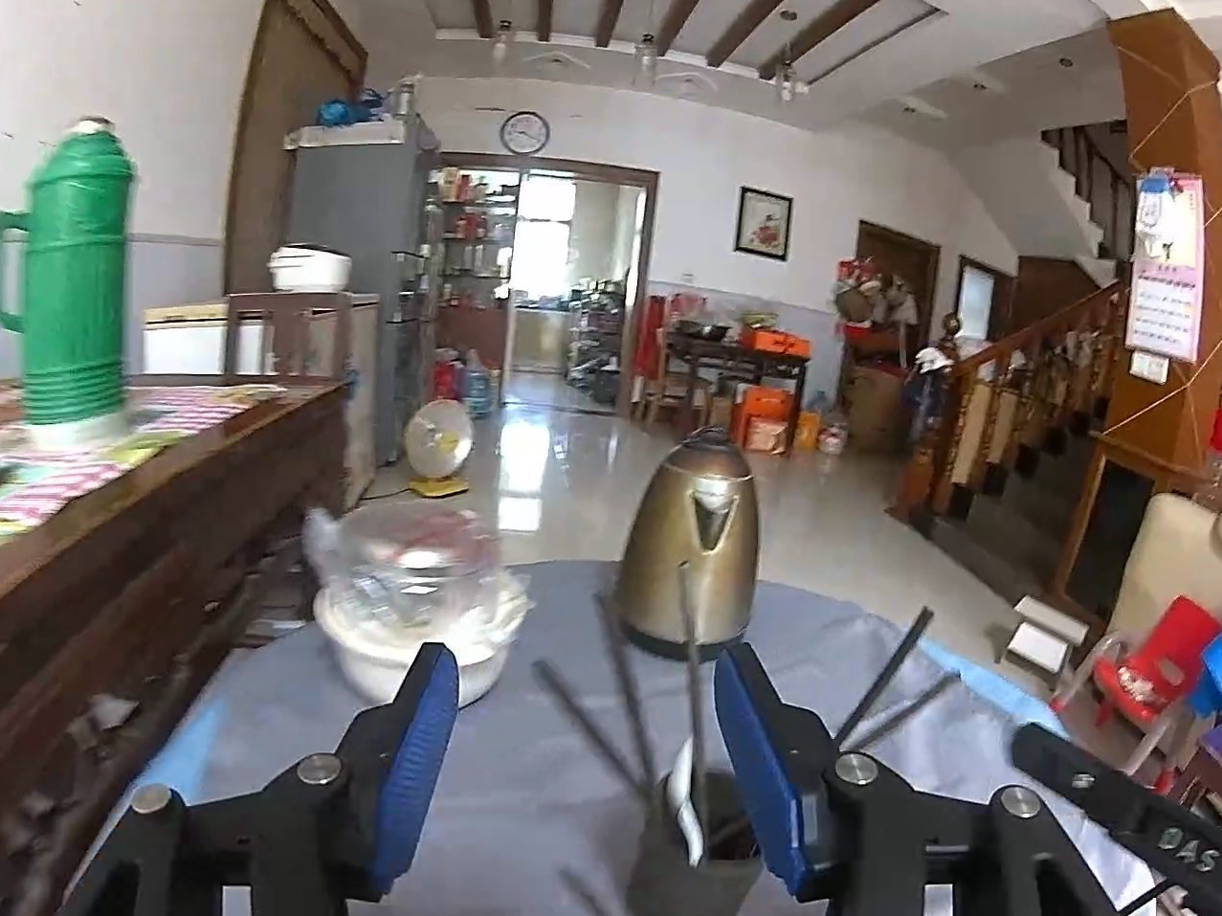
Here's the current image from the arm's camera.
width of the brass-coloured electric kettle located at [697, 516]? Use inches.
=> Somewhere near 5.2 in.
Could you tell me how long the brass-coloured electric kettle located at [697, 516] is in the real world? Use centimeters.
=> That's around 23.4 cm.
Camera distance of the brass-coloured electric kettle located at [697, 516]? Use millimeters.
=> Close to 550 mm.
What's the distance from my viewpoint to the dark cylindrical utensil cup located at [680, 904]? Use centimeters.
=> Somewhere near 26.6 cm.
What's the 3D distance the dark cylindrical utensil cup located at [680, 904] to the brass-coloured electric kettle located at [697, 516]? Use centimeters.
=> Around 35.6 cm.
